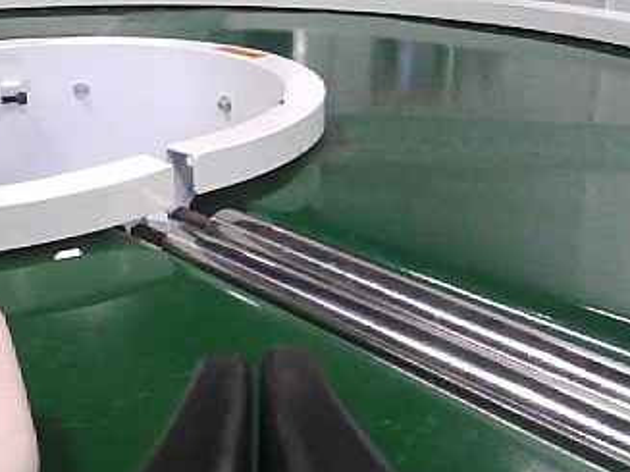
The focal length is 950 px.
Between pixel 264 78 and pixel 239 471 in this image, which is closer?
pixel 239 471

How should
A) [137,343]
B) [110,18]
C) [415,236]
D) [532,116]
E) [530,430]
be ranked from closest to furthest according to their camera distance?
[530,430] < [137,343] < [415,236] < [532,116] < [110,18]

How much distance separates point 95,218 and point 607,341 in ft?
1.106

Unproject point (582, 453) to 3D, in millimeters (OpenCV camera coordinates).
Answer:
(116, 95, 434)

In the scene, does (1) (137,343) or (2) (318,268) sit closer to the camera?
(1) (137,343)

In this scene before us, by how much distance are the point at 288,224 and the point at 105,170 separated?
0.455ft

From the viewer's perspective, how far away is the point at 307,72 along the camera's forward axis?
0.968 m

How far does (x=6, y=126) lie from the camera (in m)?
1.127

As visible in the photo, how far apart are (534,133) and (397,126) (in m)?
0.128

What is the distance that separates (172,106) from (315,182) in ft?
1.261

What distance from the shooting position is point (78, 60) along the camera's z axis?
44.61 inches

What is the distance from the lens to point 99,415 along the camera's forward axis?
46.1 cm

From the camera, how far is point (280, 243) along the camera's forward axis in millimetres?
659

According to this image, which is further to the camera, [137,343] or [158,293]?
[158,293]

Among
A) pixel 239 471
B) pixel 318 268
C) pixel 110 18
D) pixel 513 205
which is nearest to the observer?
pixel 239 471

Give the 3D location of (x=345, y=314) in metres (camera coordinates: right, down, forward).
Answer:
(0.018, 0.046, 0.560)

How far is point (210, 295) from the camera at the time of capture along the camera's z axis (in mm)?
580

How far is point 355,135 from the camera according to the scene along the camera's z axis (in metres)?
0.908

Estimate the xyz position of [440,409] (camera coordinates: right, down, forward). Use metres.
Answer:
(0.060, 0.083, 0.469)

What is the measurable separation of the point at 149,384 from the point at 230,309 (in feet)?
0.299

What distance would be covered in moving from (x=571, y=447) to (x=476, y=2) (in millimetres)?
1124

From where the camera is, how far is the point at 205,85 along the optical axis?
3.577 ft

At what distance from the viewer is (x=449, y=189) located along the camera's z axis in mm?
765
